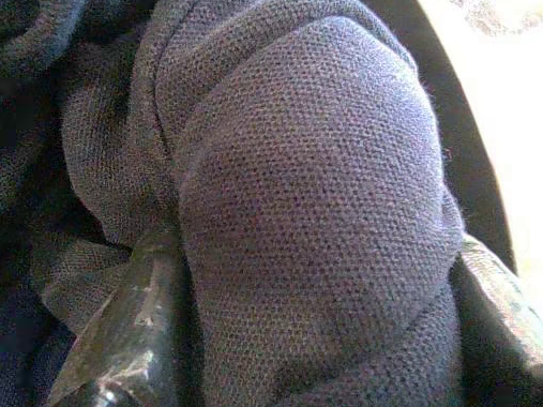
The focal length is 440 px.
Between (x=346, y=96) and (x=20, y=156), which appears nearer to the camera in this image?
(x=346, y=96)

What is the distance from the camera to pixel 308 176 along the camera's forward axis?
2.38 inches

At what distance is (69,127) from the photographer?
3.67 inches

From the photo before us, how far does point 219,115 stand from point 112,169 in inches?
1.44

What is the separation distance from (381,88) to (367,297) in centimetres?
3.2

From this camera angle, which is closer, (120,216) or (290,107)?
(290,107)

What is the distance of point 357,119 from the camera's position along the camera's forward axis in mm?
64

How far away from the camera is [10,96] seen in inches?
3.45

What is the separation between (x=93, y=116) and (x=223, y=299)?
52mm

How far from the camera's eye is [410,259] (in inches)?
2.44

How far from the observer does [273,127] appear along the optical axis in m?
0.064

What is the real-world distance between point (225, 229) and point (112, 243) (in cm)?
5.5

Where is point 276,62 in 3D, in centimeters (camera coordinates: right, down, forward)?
(0.1, -2.2, 6.9)

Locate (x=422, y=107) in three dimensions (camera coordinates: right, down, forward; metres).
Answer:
(0.025, -0.016, 0.073)

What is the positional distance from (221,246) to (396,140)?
1.21 inches

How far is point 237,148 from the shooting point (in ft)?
0.214

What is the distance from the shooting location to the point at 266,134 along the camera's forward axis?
0.064 metres

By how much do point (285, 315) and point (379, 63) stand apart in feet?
0.139

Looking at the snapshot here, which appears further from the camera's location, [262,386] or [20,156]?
[20,156]

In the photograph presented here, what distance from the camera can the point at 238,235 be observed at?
64 mm

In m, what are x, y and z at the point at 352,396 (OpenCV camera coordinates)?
(0.010, 0.025, 0.056)
